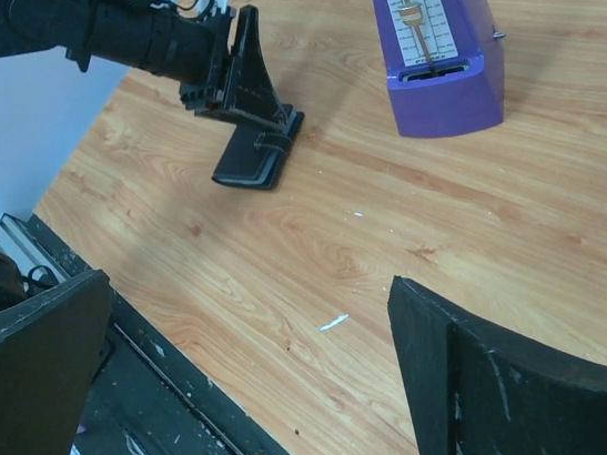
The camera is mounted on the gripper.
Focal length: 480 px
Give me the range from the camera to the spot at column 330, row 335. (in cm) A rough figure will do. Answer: 42 cm
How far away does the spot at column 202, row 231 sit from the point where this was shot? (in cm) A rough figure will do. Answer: 54 cm
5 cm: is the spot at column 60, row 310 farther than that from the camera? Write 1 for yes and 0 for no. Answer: 1
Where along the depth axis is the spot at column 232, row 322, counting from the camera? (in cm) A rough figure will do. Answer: 47 cm
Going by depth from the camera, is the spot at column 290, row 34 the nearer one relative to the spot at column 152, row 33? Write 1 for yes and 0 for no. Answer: 0
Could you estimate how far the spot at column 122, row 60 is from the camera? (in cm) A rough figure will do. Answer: 40 cm
